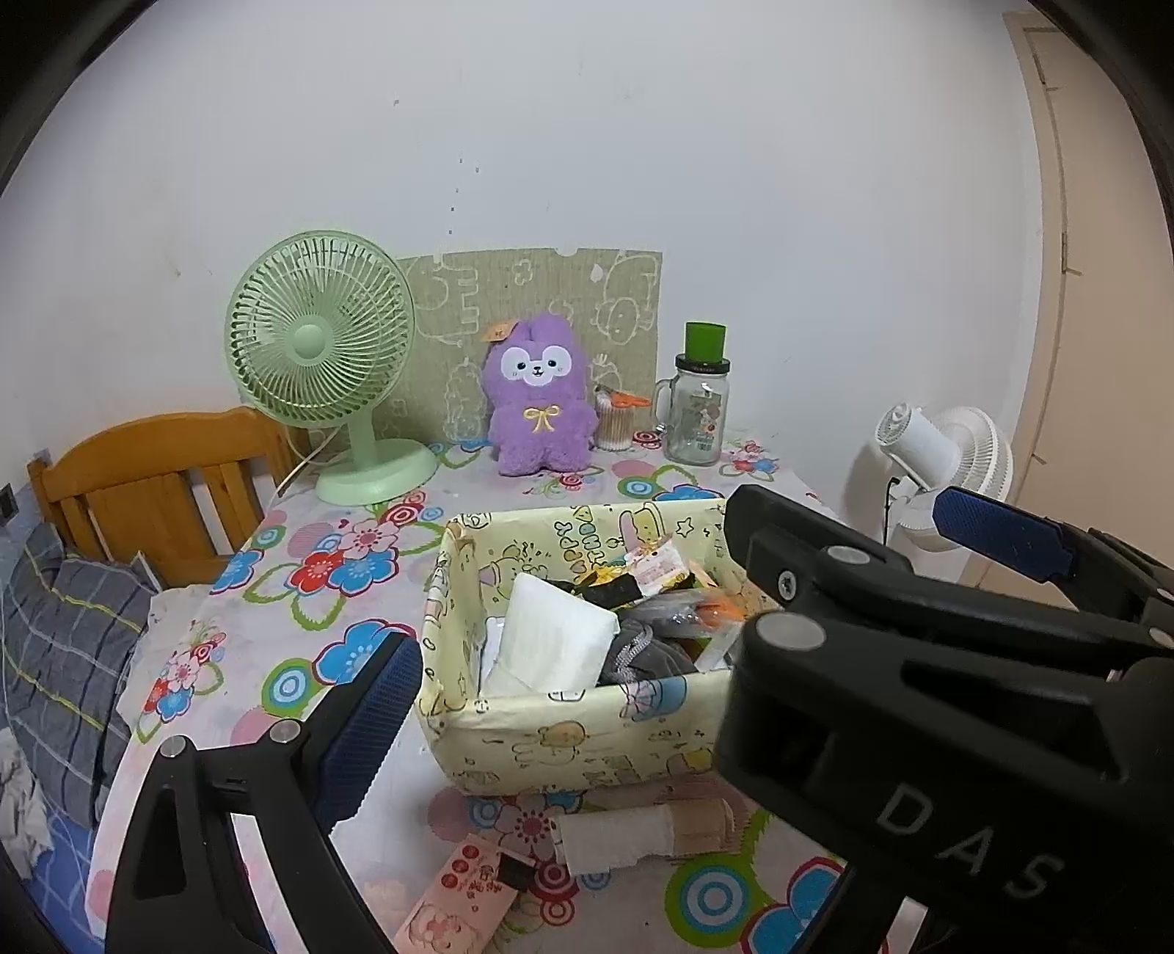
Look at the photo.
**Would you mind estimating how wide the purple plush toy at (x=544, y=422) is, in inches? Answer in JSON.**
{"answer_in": 4.8}

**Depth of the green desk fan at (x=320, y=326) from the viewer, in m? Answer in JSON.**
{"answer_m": 0.350}

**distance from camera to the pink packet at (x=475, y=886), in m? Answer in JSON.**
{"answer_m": 0.160}

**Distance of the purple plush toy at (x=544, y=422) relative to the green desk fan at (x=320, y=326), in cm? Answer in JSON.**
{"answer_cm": 28.6}

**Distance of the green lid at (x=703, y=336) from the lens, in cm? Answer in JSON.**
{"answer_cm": 51.8}

